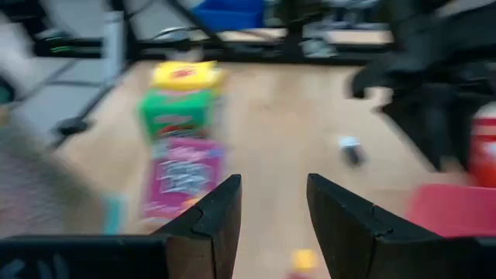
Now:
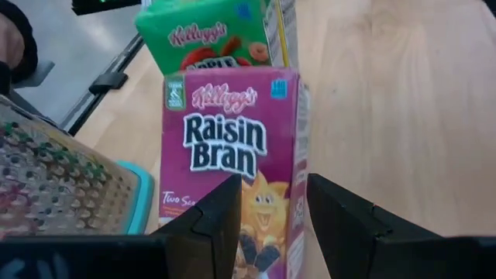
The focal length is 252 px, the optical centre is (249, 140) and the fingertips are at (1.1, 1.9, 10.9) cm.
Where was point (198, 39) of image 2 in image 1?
[172, 121]
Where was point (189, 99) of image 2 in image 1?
[167, 154]
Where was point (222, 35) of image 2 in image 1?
[187, 120]
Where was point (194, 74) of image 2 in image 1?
[171, 141]
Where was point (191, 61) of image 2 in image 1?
[165, 131]
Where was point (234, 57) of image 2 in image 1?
[191, 132]
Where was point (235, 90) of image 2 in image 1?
[194, 150]
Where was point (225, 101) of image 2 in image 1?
[188, 155]
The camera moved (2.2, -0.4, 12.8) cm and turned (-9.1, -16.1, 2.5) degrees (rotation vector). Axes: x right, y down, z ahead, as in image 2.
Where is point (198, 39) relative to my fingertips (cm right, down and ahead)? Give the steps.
In image 1: (172, 121)
Lens distortion: small
With the camera's turn undone = (172, 121) rotated by (9.1, 16.1, -2.5) degrees = (243, 83)
Parallax in x = 243 - 198 = 45 px
Pixels from centre = 243 - 249 = -6 px
Depth = (focal length * move right - pixels from centre * move ahead) / parallax = (252 * 2.2 - (-6) * 12.8) / 45 = (554.4 - (-76.8)) / 45 = 631.2 / 45 = 14.0 cm
Right of the camera = (x - centre x) * depth / focal length = (198 - 249) * 14.0 / 252 = -2.8 cm
Down from the camera = (y - centre y) * depth / focal length = (39 - 140) * 14.0 / 252 = -5.6 cm
From the fingertips = (right, down, depth) - fingertips = (-2.8, -5.6, 14.0) - (1.1, 1.9, 10.9) = (-3.9, -7.5, 3.1) cm
Would the fingertips close on that exact spot? no
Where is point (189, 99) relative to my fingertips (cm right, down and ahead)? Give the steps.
In image 1: (167, 154)
Lens distortion: small
With the camera's turn undone = (167, 154) rotated by (9.1, 16.1, -2.5) degrees = (240, 116)
Parallax in x = 240 - 189 = 51 px
Pixels from centre = 240 - 249 = -9 px
Depth = (focal length * move right - pixels from centre * move ahead) / parallax = (252 * 2.2 - (-9) * 12.8) / 51 = (554.4 - (-115.2)) / 51 = 669.6 / 51 = 13.1 cm
Right of the camera = (x - centre x) * depth / focal length = (189 - 249) * 13.1 / 252 = -3.1 cm
Down from the camera = (y - centre y) * depth / focal length = (99 - 140) * 13.1 / 252 = -2.1 cm
From the fingertips = (right, down, depth) - fingertips = (-3.1, -2.1, 13.1) - (1.1, 1.9, 10.9) = (-4.2, -4.0, 2.2) cm
Would the fingertips close on that exact spot? no
